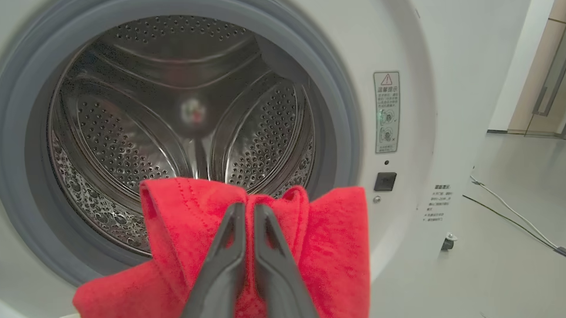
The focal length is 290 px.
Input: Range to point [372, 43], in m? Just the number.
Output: 0.223
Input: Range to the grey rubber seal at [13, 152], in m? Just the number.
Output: 0.177
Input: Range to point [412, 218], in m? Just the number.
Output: 0.287
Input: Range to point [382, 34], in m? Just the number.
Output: 0.222
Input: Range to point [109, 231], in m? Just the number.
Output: 0.304
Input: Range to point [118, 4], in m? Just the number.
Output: 0.170
